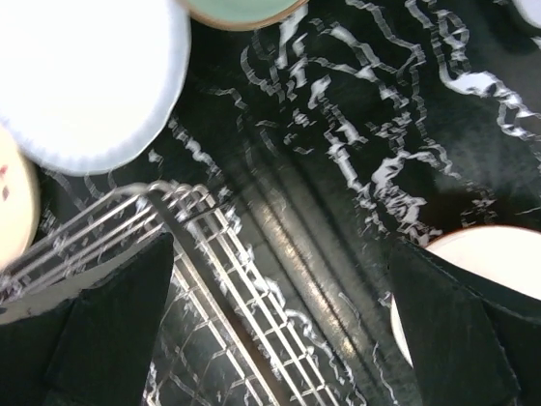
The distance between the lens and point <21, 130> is 32.5 cm.
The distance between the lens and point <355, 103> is 26.9 cm.
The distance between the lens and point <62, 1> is 30.1 cm.
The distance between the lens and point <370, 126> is 26.9 cm.
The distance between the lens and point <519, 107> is 23.7 cm.
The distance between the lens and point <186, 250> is 34.4 cm.
